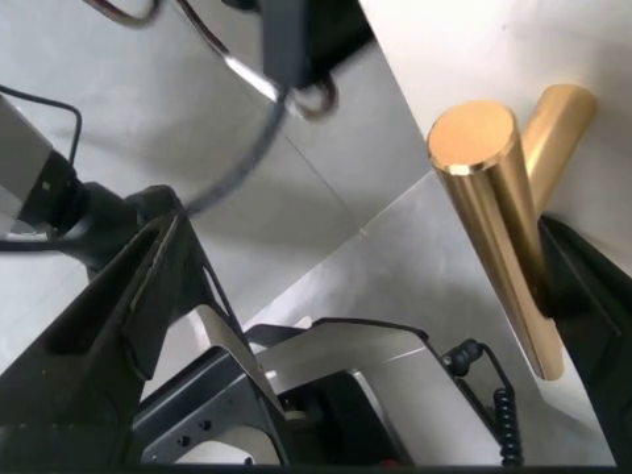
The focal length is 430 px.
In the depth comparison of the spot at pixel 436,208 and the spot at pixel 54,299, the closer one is the spot at pixel 54,299.
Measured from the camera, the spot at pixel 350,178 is 0.775 meters away.
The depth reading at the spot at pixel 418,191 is 0.857 meters.
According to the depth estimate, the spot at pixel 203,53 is 0.546 meters from the camera.
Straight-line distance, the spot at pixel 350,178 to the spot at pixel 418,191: 0.164 meters.
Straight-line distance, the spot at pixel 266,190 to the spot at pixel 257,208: 0.043 meters.
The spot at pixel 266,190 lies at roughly 0.737 meters from the camera.
